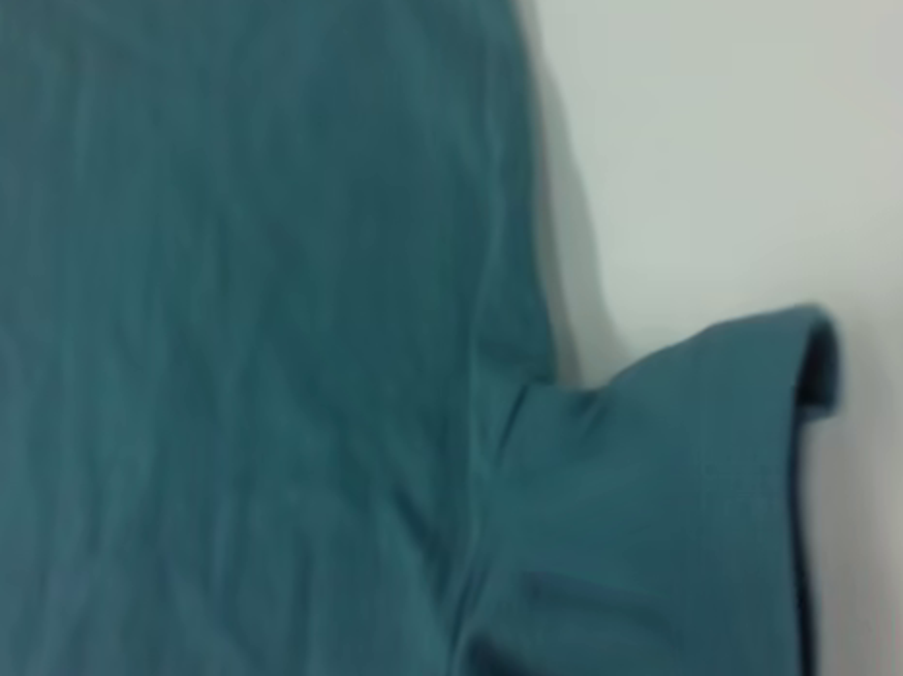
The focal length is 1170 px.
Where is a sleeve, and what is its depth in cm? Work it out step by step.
Position in the image: (636, 620)
Edge pixels: (485, 520), (798, 546)
Size in the image = sqrt((798 - 485)^2 + (546 - 520)^2) = 314 px
True size: about 6.8 cm
Depth = focal length * true size / size in the image = 1170 * 6.8 / 314 = 25.3 cm
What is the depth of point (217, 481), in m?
0.312
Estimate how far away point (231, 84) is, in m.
0.373
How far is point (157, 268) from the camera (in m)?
0.357
